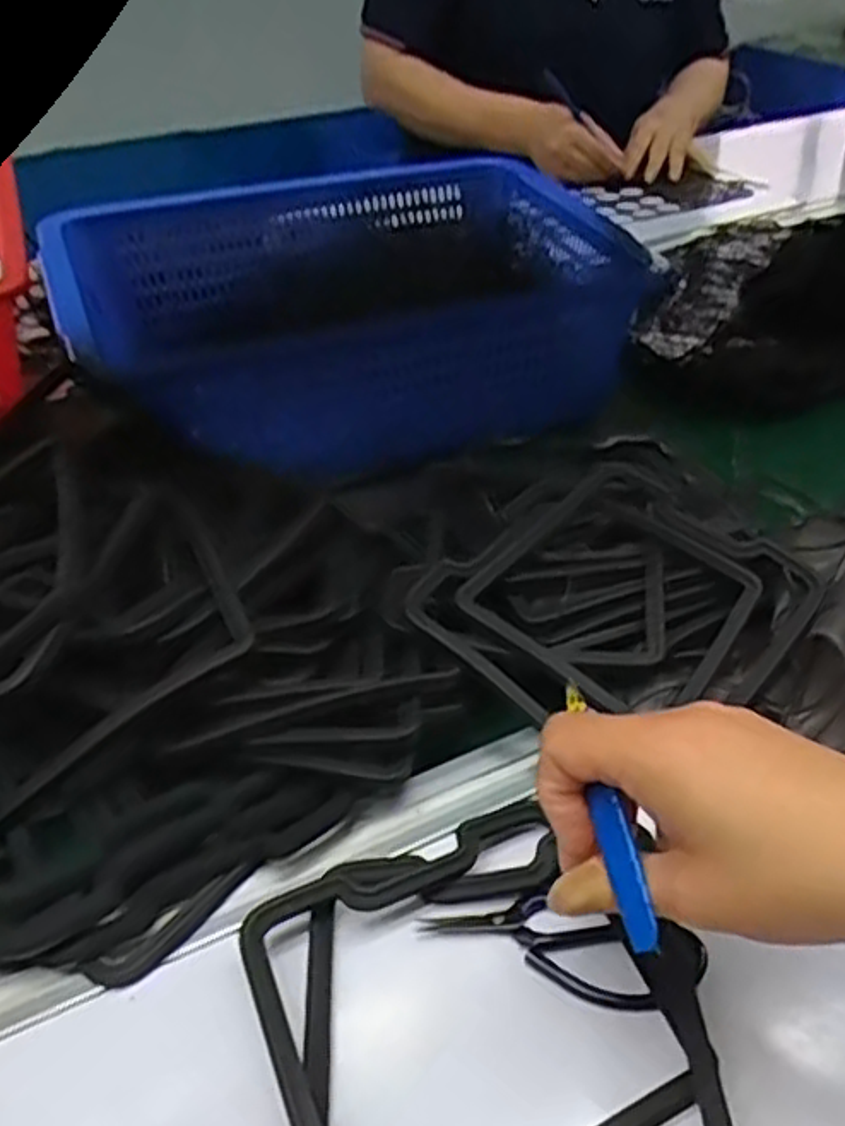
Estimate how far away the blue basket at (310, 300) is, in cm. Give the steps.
Edges: (70, 355), (662, 276)
Physical size: about 46.0 cm
Apparent size = sqrt((662 - 70)^2 + (355 - 276)^2) = 597 px
Focal length: about 960 px
Distance = focal length * physical size / apparent size = 960 * 46.0 / 597 = 74.0 cm
